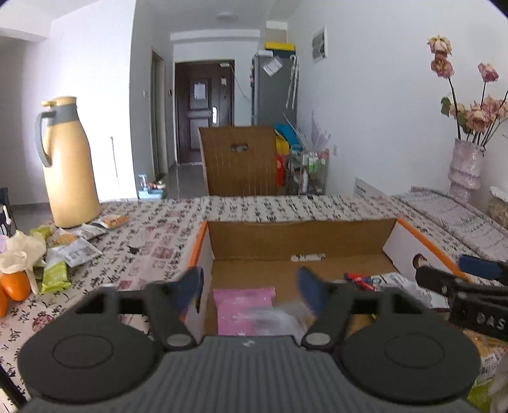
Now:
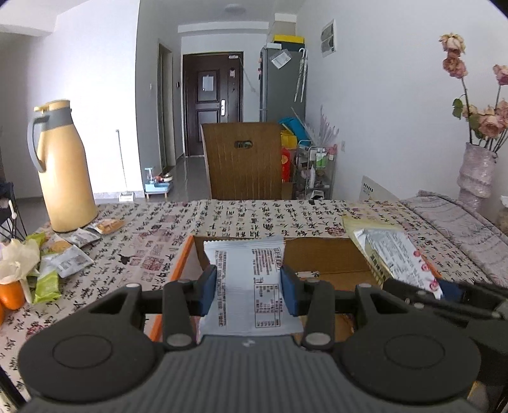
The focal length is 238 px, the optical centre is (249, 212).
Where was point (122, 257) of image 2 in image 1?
[131, 248]
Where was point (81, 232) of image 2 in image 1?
[86, 226]
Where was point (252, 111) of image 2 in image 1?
[244, 118]
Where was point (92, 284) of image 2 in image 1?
[102, 273]
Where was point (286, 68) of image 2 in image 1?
[278, 75]
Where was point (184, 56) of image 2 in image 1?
[176, 64]
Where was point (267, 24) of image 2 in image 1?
[259, 31]
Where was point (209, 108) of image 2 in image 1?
[201, 116]
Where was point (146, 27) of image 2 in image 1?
[140, 34]
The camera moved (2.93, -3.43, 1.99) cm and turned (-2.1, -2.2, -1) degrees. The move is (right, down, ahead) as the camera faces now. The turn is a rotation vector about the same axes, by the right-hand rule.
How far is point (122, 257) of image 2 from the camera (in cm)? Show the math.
Match in image 1: (131, 248)
Lens distortion: too large to triangulate
Depth ≈ 38.1 cm
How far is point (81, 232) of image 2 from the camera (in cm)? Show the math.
Match in image 1: (86, 226)
Lens distortion: too large to triangulate
Depth ≈ 43.3 cm
